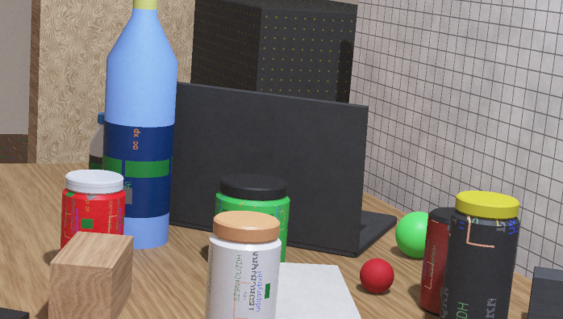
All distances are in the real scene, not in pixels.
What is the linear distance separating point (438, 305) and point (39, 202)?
636 mm

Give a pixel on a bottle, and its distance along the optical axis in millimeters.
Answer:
[142,122], 1240 millimeters

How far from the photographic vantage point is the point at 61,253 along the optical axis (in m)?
1.01

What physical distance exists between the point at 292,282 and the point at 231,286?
0.22 m

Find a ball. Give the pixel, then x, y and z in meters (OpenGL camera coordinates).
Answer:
(377, 275), at (0.109, -0.132, -1.154)

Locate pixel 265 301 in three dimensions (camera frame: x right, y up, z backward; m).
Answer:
(-0.014, -0.126, -0.901)

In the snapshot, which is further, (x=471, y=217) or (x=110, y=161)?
(x=110, y=161)

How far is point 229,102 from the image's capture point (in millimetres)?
1312

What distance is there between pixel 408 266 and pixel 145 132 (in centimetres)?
37.1

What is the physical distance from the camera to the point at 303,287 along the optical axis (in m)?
1.09

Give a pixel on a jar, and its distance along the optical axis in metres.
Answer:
(479,271), 0.992 metres

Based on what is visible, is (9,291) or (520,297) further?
(520,297)

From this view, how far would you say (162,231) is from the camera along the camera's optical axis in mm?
1290

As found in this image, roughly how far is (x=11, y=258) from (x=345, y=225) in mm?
413

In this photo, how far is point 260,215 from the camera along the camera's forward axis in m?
0.93

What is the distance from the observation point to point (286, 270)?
3.756ft

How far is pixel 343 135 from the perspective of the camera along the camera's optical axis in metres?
1.27

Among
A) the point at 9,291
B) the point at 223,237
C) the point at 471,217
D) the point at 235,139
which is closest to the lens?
the point at 223,237

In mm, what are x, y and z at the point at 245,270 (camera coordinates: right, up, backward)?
(-31, -97, -886)

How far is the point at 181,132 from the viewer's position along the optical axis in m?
1.35
